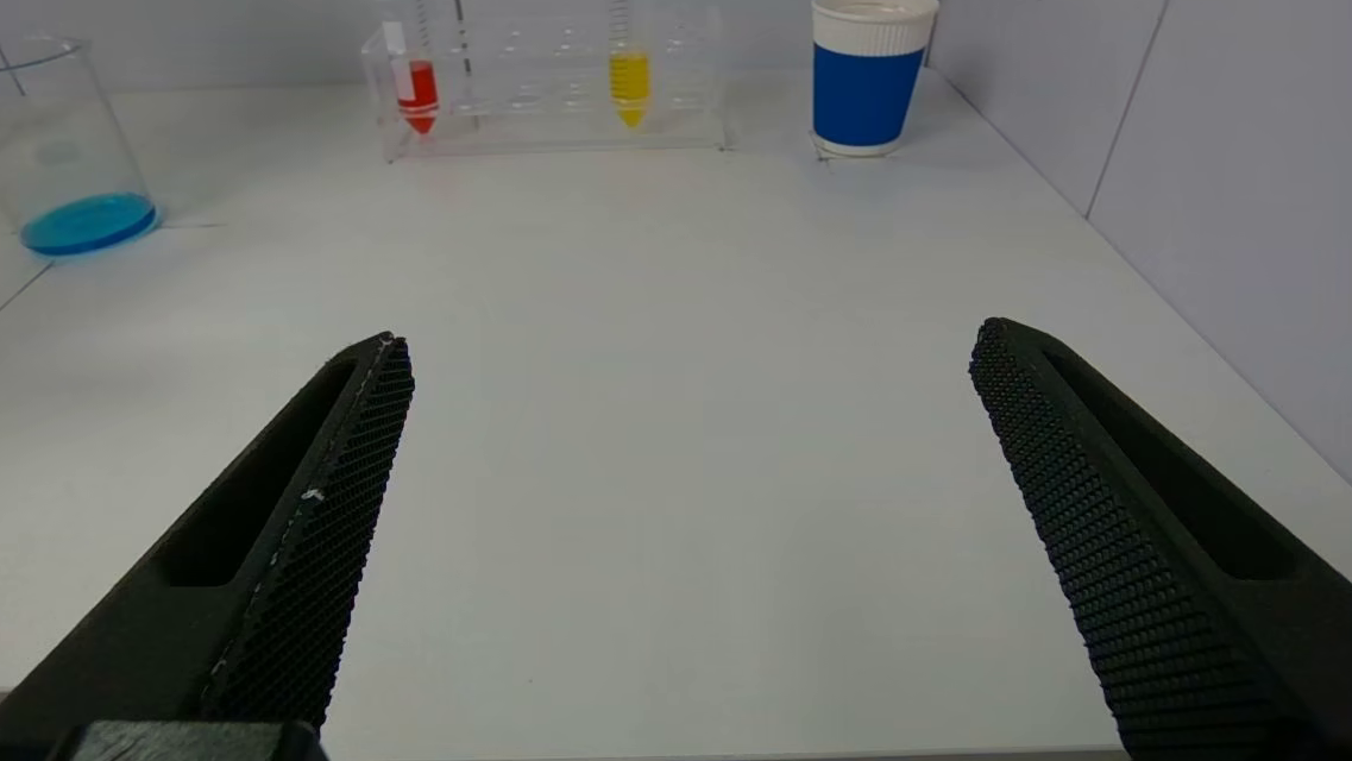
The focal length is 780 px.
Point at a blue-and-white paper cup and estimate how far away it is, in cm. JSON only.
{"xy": [872, 19], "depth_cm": 45.4}
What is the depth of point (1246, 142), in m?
0.326
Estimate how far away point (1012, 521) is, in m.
0.275
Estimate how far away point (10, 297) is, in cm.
41.3
